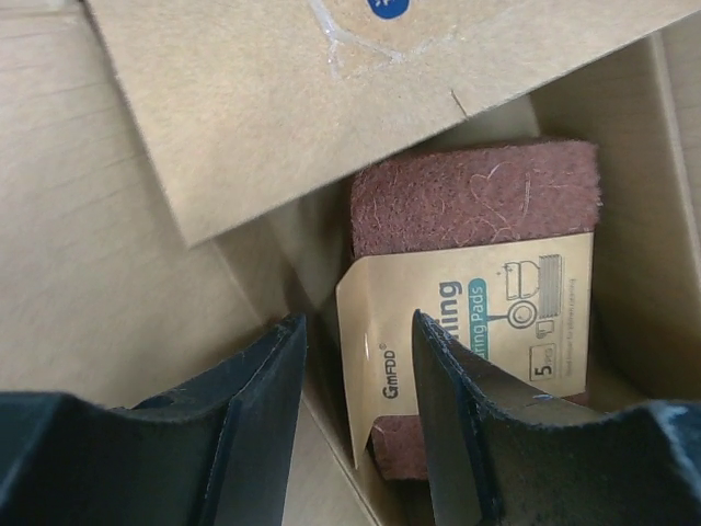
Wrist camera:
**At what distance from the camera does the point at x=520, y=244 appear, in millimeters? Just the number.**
166

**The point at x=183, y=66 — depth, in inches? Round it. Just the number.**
4

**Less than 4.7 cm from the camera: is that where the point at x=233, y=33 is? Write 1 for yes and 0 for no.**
0

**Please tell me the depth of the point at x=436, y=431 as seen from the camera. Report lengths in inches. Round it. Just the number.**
4

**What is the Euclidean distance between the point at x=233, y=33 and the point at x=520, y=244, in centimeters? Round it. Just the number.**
12

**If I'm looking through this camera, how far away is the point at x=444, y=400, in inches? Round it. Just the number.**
3

